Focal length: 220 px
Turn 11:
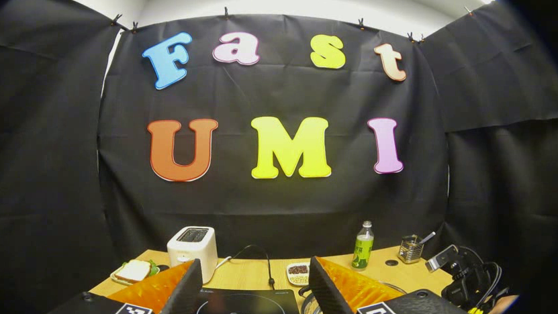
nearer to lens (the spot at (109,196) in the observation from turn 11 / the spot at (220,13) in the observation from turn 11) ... The spot at (109,196) in the observation from turn 11.
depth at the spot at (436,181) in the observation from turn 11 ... 36.6 inches.
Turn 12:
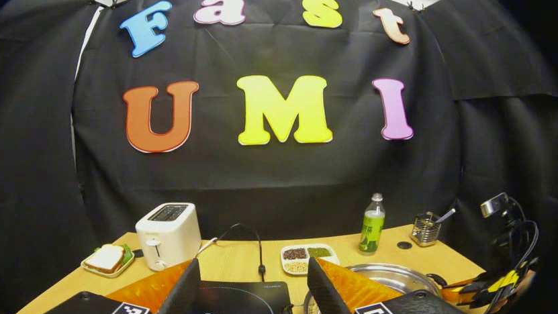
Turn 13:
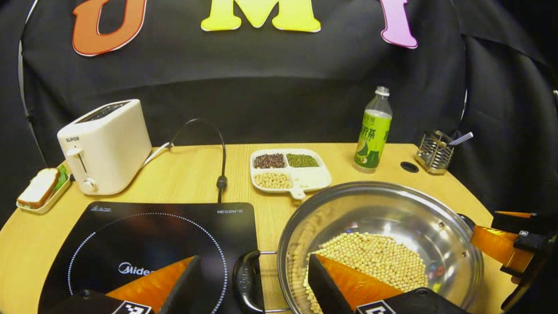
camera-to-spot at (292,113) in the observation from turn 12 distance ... 30.9 inches.
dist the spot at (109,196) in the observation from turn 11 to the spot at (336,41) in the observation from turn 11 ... 57.5 inches.
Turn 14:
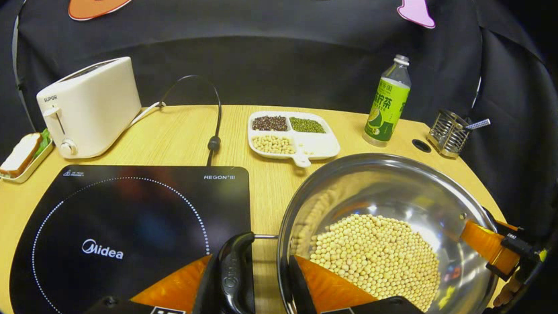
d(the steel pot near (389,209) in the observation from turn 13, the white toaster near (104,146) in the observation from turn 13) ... 18.8 inches.
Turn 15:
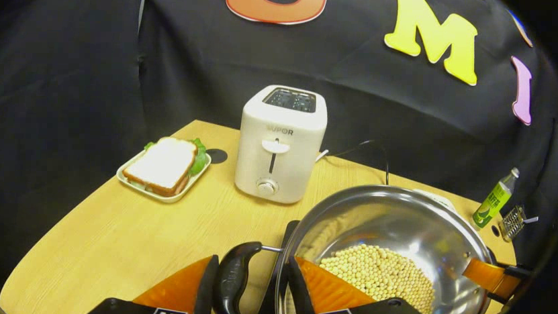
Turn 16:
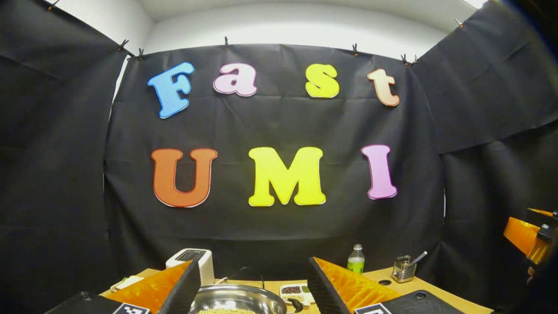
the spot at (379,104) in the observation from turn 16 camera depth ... 42.3 inches.
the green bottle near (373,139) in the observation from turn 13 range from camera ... 15.9 inches.
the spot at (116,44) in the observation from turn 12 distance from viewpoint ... 25.4 inches.
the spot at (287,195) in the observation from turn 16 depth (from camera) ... 37.1 inches.
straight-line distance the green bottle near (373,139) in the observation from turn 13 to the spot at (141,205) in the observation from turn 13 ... 17.1 inches.
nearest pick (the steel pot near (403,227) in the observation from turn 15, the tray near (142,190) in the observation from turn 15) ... The steel pot.
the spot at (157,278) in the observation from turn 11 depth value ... 3.7 inches.
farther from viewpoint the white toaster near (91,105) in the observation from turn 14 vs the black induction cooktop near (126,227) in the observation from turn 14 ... The white toaster.
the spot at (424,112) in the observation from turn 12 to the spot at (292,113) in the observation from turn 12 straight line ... 24.8 inches.
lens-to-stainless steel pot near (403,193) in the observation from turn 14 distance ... 9.3 inches.
